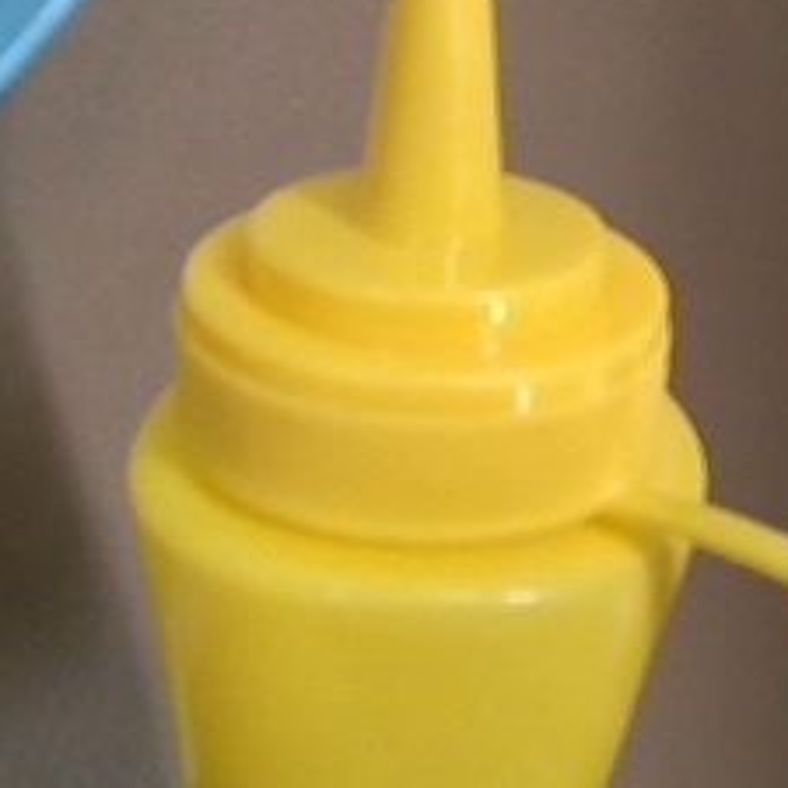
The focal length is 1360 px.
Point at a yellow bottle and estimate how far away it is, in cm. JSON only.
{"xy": [411, 621], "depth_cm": 8.8}
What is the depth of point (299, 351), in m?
0.088
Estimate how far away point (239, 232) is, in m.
0.098
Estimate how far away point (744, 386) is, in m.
0.318
